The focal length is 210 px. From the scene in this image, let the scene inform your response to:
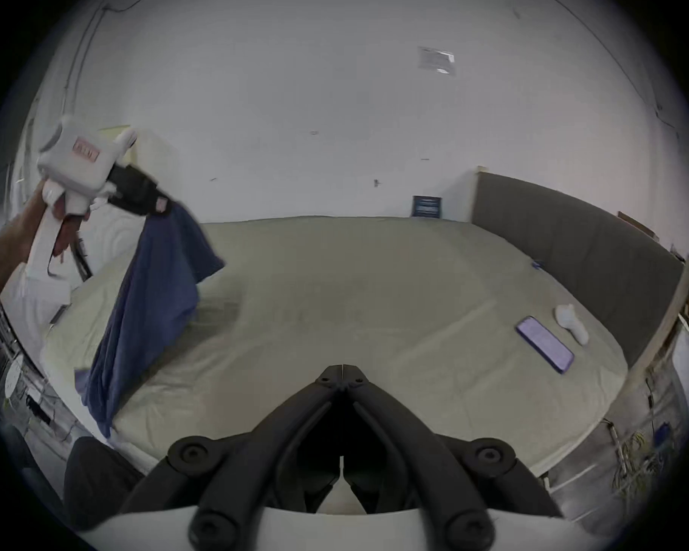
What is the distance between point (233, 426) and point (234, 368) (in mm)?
106

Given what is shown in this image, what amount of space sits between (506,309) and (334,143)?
1.070m

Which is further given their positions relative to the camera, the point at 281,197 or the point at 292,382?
the point at 281,197

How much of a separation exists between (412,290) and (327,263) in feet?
0.872

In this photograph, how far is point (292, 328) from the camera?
0.405 meters

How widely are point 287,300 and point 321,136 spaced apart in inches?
36.83

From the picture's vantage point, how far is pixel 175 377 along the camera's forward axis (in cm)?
27.3

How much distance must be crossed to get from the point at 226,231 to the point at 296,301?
0.752m

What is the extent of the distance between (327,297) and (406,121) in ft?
3.405

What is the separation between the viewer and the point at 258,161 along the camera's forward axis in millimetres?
1037

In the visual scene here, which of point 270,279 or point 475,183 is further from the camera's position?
point 475,183

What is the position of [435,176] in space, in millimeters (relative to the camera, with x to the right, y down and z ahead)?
(516, -562, 1065)

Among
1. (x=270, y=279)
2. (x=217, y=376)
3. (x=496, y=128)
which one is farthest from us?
(x=496, y=128)

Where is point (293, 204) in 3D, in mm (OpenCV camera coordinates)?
(-291, -402, 1159)

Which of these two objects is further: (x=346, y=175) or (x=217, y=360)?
(x=346, y=175)

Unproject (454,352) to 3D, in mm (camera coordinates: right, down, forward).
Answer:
(202, 142, 347)

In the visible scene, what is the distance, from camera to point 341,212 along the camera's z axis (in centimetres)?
118.1

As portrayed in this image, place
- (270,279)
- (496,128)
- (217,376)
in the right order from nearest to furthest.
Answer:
(217,376), (270,279), (496,128)

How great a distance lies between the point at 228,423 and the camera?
230 millimetres

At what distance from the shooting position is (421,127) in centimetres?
93.1

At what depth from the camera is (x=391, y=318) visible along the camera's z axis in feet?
1.417

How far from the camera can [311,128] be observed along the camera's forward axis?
957 millimetres

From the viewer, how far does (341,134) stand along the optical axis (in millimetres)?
974
